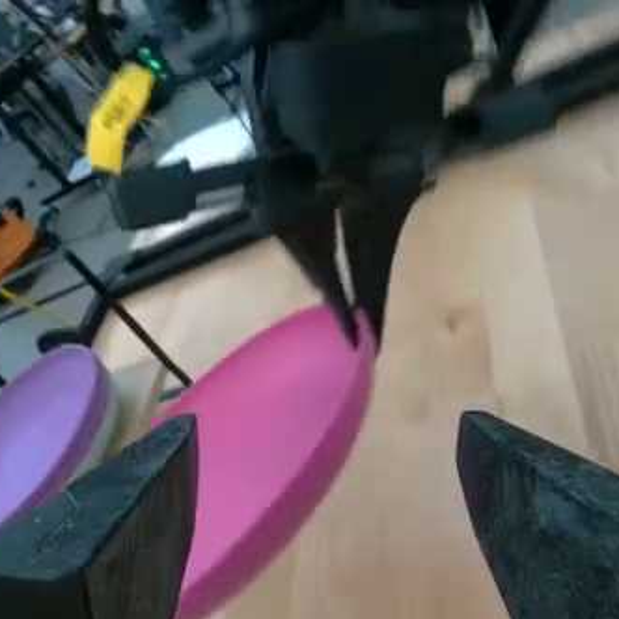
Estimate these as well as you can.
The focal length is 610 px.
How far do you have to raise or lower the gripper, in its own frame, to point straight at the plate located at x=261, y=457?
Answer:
Go 0.081 m down.
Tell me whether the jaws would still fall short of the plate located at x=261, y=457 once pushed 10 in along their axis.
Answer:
no
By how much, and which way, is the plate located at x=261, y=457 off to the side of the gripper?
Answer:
Around 0.016 m left.
